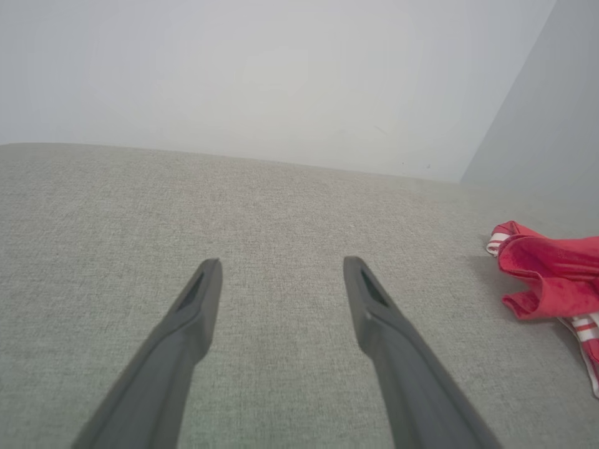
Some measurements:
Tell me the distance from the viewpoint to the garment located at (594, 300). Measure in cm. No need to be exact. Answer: Somewhere near 23cm.
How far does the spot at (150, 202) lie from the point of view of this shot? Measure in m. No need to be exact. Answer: The depth is 0.28m.
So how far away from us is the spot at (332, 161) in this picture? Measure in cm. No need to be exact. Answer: Its depth is about 66cm.
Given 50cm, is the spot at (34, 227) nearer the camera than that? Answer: yes
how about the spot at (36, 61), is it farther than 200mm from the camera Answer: yes
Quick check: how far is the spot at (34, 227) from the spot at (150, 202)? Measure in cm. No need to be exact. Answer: roughly 9cm
